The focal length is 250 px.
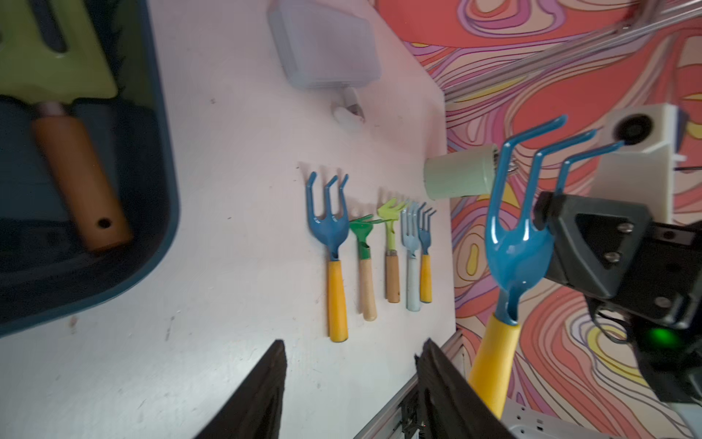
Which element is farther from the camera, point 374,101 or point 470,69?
point 470,69

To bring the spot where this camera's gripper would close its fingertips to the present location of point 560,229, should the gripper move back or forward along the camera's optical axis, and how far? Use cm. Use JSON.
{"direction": "forward", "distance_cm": 6.5}

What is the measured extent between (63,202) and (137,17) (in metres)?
0.123

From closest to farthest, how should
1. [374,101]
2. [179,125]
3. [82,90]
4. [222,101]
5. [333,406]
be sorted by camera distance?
[82,90] → [179,125] → [222,101] → [333,406] → [374,101]

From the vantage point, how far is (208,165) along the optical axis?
23.3cm

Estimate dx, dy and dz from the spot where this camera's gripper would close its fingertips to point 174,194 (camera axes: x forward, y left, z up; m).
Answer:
(0.065, 0.116, 0.064)

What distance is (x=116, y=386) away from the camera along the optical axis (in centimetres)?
17.6

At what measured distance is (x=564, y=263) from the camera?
178 mm

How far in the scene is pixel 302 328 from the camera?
306 millimetres

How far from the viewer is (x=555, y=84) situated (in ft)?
2.208

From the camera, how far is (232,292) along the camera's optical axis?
0.797 feet

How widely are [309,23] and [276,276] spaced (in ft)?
0.968

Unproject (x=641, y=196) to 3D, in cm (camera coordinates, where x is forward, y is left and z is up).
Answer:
(18.9, -22.4, 1.4)

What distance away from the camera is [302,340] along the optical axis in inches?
12.00

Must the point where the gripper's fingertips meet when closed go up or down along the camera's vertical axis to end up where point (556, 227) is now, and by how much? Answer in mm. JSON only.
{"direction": "up", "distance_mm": 44}

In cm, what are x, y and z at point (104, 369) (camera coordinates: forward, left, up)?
(17.2, 17.4, -10.1)

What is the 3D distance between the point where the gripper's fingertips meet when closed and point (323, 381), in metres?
0.282

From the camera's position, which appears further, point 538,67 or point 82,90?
point 538,67

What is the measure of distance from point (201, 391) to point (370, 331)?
0.852ft

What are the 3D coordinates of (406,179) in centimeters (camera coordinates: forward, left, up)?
(55.5, -12.6, 7.7)

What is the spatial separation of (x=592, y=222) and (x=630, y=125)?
8.1cm

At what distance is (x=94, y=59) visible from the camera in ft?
0.557

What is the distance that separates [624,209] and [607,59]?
733mm

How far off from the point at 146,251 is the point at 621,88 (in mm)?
958

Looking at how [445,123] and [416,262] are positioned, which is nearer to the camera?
[416,262]

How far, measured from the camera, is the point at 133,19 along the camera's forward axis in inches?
6.33

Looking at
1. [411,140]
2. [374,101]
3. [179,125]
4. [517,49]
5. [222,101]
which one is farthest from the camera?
[517,49]
